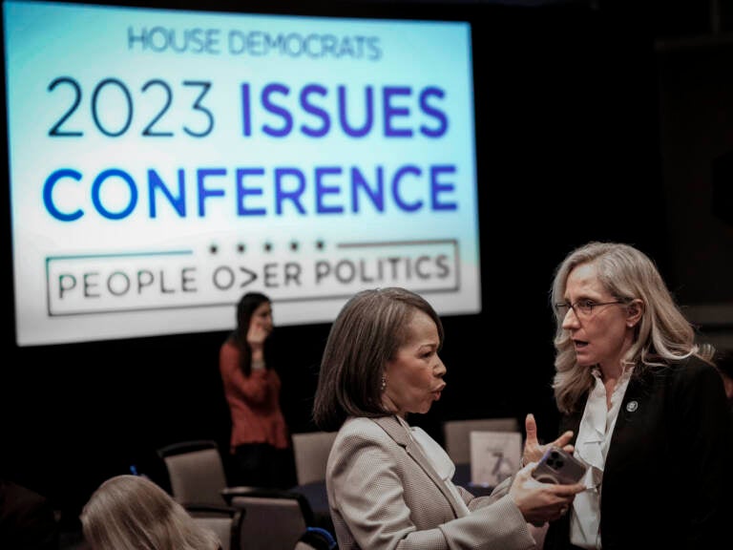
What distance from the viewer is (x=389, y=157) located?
7605mm

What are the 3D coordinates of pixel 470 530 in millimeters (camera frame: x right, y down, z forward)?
(203, 502, 2139)

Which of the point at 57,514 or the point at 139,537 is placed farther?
the point at 57,514

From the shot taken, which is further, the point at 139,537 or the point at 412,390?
the point at 139,537

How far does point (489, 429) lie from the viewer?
6.13 metres

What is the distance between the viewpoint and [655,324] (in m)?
2.71

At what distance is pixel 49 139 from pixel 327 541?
13.8 feet

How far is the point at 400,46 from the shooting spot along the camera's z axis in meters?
7.61

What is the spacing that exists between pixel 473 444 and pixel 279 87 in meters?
3.28

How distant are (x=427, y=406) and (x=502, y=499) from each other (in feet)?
0.82

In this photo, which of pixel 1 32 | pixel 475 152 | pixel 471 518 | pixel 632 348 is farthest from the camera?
pixel 475 152

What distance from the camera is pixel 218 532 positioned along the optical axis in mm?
4035

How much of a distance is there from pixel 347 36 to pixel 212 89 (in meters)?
1.03

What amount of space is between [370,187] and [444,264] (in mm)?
775

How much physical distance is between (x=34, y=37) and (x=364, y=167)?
2300 mm

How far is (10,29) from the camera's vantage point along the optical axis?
662 centimetres

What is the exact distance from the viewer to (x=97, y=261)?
6.89 m

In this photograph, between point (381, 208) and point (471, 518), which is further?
point (381, 208)

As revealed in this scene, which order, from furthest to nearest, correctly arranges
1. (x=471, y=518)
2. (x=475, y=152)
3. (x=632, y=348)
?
(x=475, y=152) → (x=632, y=348) → (x=471, y=518)

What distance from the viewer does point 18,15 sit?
21.8 feet

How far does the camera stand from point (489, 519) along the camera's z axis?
2146 millimetres

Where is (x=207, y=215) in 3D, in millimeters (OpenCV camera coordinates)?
(-1044, -392, 7152)

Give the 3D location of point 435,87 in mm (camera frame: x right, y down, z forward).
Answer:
(490, -1329, 7715)
